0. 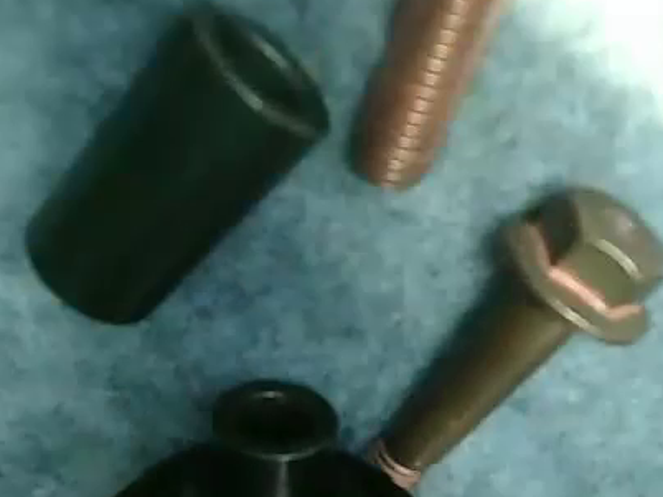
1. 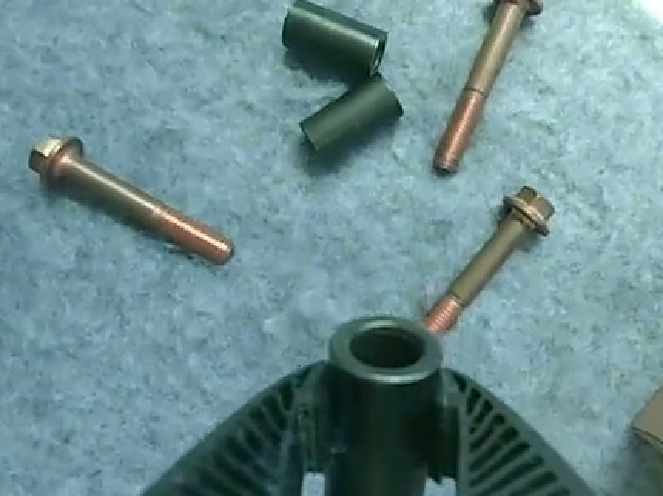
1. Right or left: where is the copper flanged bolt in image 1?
Left.
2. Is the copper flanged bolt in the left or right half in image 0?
Right.
